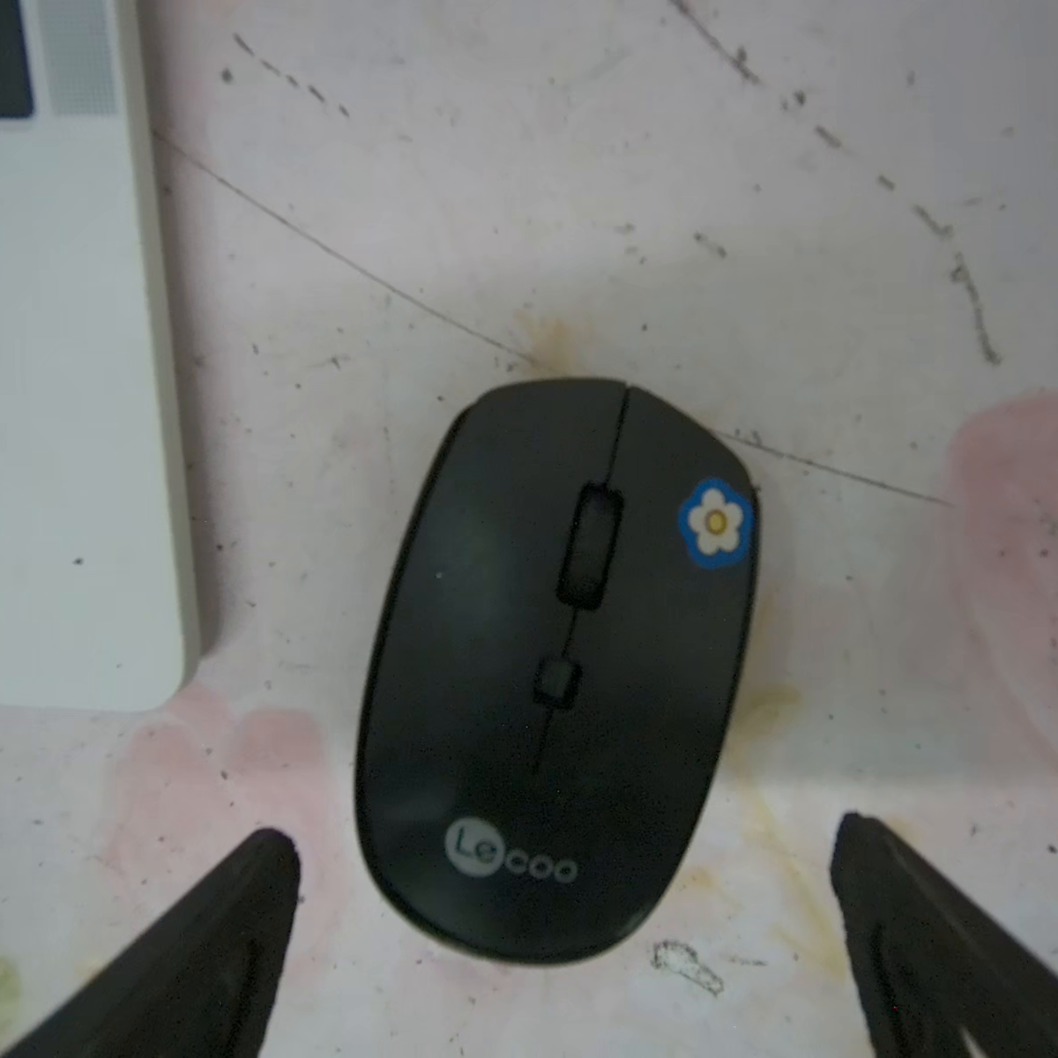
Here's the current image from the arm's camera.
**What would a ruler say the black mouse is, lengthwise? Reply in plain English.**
8.9 cm end to end.

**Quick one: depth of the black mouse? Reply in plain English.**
Roughly 9.1 cm from the viewpoint.

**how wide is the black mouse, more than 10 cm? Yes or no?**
no

